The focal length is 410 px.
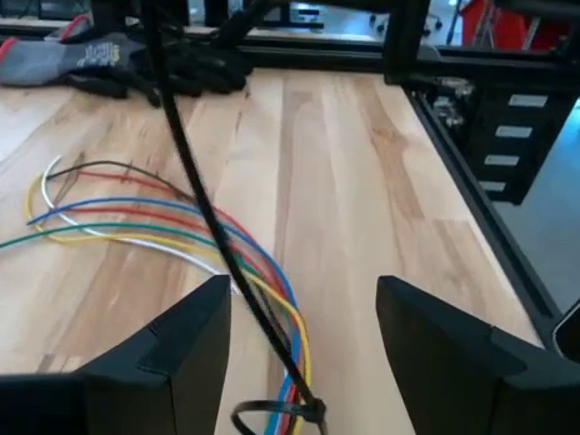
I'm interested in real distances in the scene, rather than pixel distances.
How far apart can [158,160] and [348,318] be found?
20.6 centimetres

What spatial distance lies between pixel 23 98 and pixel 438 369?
1.574 feet

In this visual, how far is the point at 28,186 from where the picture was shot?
0.951 ft

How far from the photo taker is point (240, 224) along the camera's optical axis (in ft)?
0.899

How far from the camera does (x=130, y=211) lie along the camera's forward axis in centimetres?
27.6

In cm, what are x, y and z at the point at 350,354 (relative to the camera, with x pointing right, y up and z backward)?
(3.0, -6.8, -20.0)

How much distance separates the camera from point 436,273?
250 millimetres

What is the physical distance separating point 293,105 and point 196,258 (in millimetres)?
246

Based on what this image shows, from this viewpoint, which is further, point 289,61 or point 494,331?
point 289,61

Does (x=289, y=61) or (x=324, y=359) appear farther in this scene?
(x=289, y=61)

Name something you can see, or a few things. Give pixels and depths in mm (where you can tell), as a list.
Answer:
- tabletop (344, 183): 322 mm
- glove (106, 60): 428 mm
- cables (158, 226)

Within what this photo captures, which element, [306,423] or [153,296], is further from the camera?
[153,296]

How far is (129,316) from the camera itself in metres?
0.207

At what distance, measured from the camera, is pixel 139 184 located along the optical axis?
0.303 metres

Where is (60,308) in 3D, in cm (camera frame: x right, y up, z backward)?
(-12.2, -4.8, -20.8)

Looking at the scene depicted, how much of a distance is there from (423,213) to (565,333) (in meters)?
0.124

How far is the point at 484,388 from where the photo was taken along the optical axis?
0.063 metres

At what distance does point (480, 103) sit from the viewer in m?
0.533
